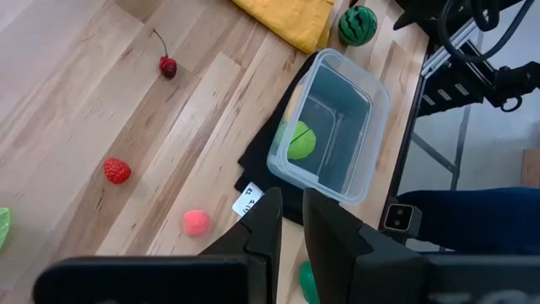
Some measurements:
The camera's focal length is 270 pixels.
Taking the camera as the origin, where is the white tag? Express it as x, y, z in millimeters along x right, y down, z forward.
(-26, 51, 357)
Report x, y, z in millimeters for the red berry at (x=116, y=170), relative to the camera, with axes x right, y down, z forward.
(-157, 16, 275)
